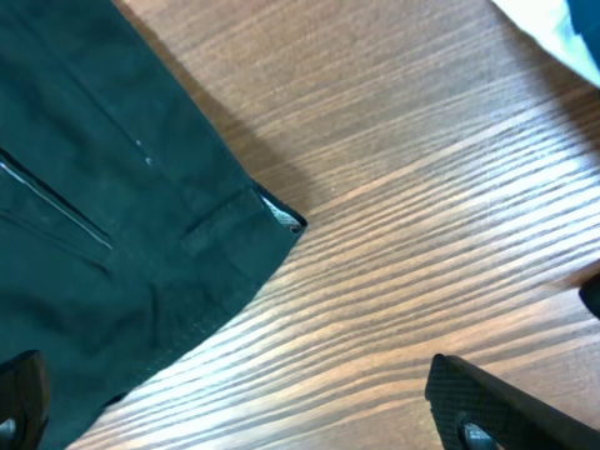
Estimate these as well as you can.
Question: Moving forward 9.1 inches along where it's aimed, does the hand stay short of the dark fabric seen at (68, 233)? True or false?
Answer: false

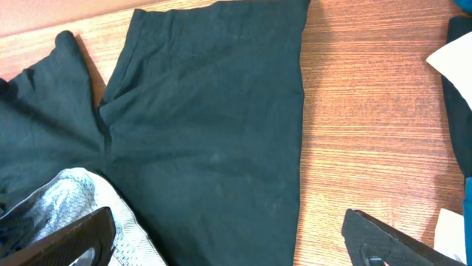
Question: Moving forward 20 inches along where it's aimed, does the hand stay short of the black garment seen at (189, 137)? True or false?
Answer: false

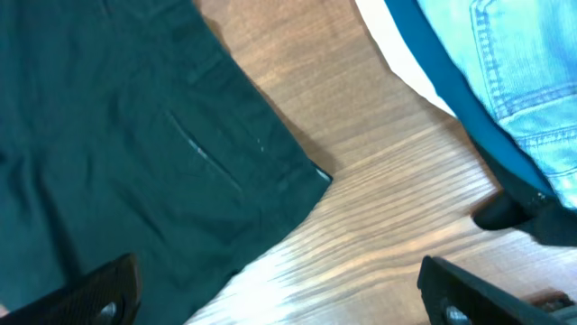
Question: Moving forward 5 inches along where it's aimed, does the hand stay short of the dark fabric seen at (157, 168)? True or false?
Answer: true

